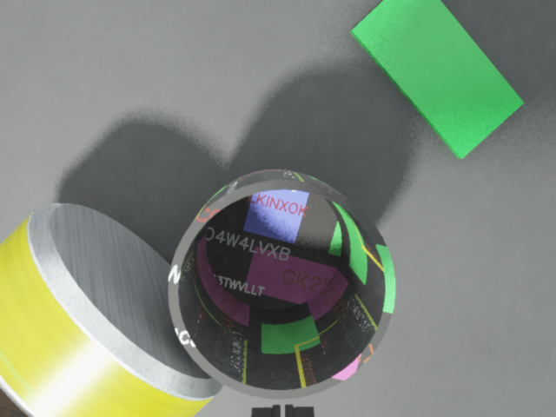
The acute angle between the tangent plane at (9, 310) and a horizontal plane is 33 deg.
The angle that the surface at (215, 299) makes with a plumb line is 4 deg.
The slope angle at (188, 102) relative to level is 0 deg.
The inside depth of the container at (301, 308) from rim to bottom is 0.063 m.
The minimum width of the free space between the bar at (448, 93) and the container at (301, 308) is 0.049 m.
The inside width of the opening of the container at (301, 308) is 0.060 m.
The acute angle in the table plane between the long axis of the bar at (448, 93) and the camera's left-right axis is 47 deg.
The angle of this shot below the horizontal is 81 deg.
